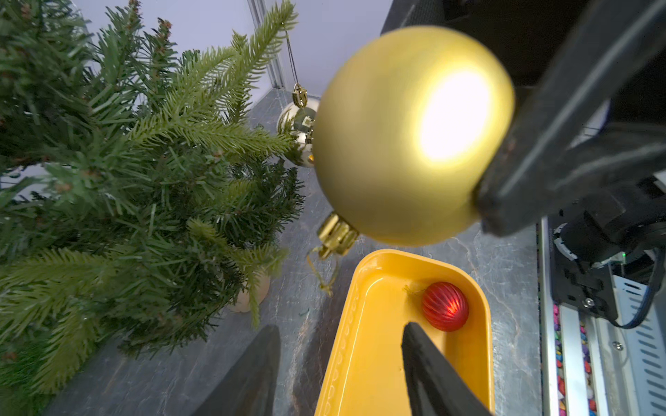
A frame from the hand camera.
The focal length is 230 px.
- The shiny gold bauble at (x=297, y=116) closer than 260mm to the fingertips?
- yes
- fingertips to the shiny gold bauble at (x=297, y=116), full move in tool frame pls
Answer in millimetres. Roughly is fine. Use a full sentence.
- The gripper should go 33mm to the left, 61mm up and 149mm forward.
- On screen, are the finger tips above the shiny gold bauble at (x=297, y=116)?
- No.
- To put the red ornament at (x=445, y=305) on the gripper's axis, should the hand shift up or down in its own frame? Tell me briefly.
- It's down.
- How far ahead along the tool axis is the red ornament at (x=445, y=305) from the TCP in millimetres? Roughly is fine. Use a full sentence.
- Along where the gripper points, the separation between its tips and the red ornament at (x=445, y=305) is 149mm.
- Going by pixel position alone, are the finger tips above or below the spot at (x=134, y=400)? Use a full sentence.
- The finger tips appear above the spot at (x=134, y=400) in the photo.
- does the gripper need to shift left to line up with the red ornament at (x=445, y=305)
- no
